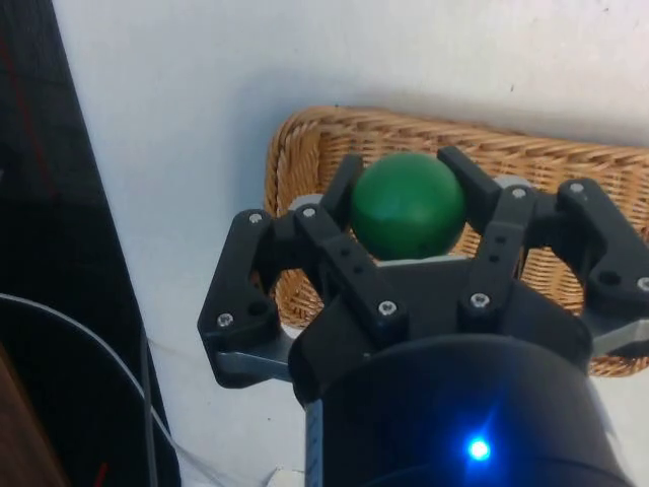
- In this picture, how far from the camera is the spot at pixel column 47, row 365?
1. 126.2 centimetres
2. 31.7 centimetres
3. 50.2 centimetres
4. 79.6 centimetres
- 1.
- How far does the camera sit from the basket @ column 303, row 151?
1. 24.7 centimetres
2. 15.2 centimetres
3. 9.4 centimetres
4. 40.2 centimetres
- 4.
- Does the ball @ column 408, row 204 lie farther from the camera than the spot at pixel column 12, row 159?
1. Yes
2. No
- 2.
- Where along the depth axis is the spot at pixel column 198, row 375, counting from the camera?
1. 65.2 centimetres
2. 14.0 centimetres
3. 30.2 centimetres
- 1.
